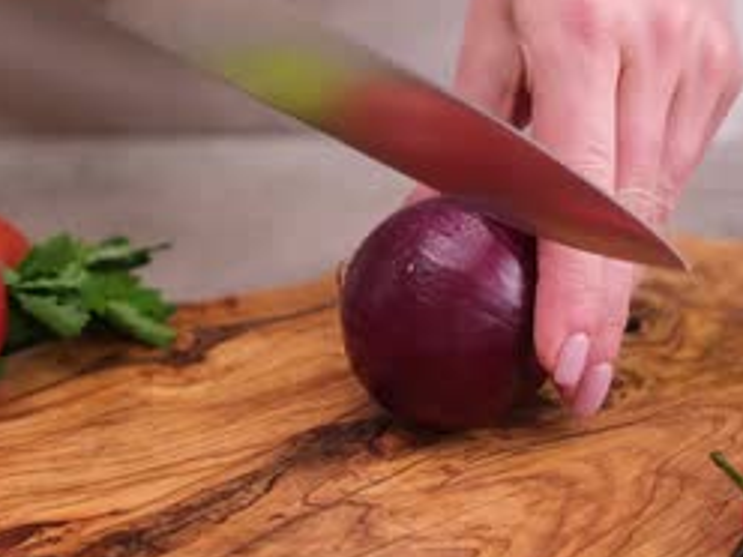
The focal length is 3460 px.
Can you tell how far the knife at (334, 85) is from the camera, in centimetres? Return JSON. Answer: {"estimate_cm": 98.7}
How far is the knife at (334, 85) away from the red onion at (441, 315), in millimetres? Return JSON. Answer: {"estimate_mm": 76}
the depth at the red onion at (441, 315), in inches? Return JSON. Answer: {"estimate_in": 37.9}
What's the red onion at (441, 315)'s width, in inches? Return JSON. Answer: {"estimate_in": 2.5}
